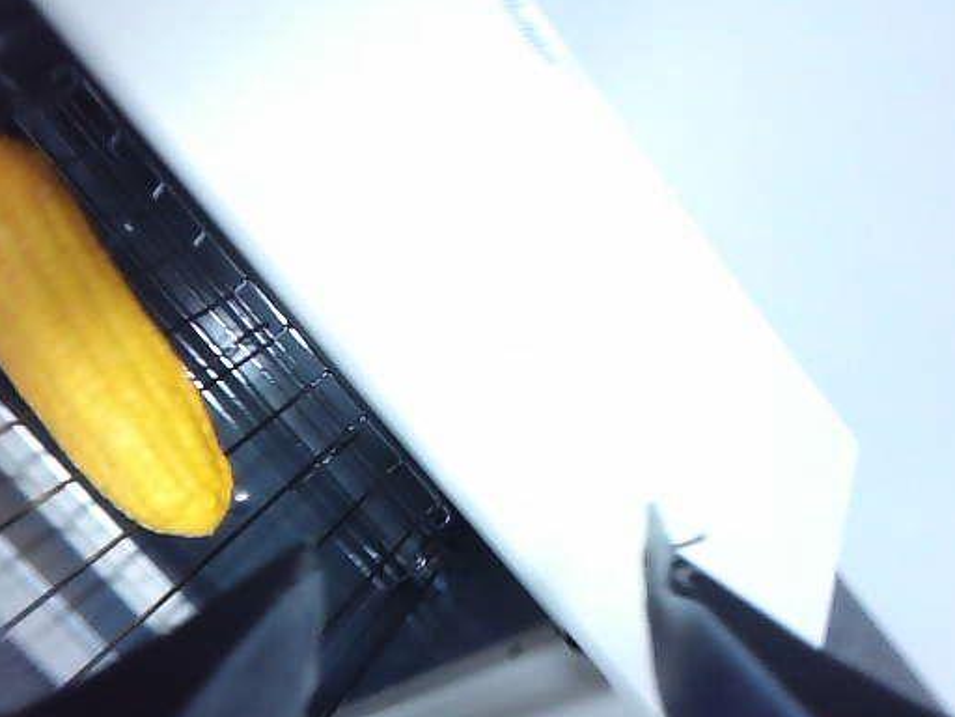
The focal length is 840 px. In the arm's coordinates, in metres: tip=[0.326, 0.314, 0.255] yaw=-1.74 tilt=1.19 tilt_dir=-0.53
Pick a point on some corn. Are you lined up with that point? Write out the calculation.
Corn: at (66, 329)
Going straight down, the gripper lands at: (366, 626)
Offset right in the picture ~ -0.053 m
Offset up in the picture ~ 0.098 m
Picture right, in the arm's axes = (cos(yaw), sin(yaw)) = (cos(-1.74), sin(-1.74)) = (-0.168, -0.986)
Picture up, in the arm's axes = (-sin(yaw), cos(yaw)) = (0.986, -0.168)
Move = offset right * picture right + offset up * picture up = -0.053 * (-0.168, -0.986) + 0.098 * (0.986, -0.168) = (0.106, 0.036) m
Target = tip + move = (0.326, 0.314) + (0.106, 0.036) = (0.432, 0.350) m
Length of the move = sqrt(0.106**2 + 0.036**2) = 0.112 m
Lined up (within 0.02 m)? 0.112 >= 0.02, so no
